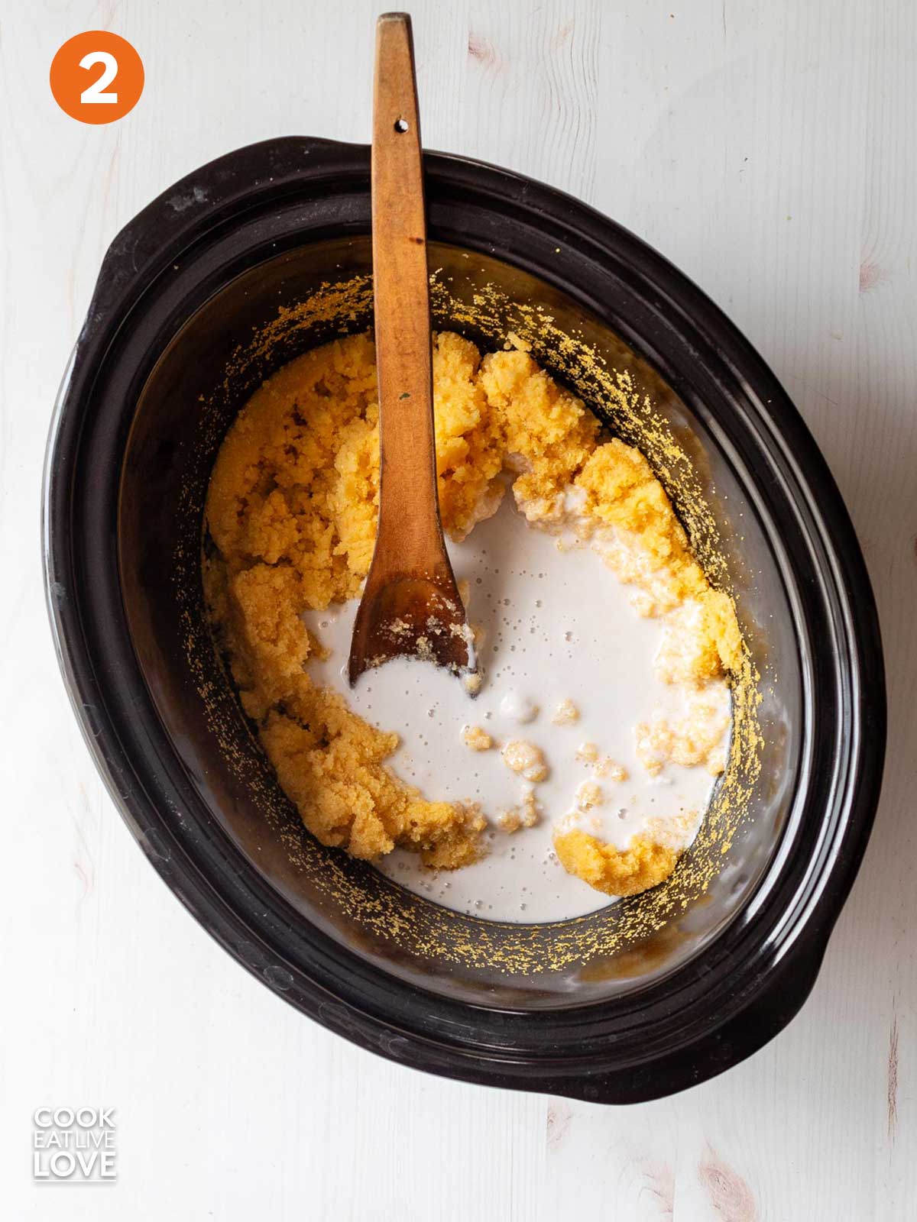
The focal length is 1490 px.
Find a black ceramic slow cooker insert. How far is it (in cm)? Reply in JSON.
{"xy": [191, 718], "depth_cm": 53.1}
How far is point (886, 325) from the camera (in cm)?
57.1
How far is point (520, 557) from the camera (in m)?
0.58
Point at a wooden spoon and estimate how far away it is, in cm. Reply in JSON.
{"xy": [407, 394], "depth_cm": 50.8}
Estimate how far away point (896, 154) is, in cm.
57.6
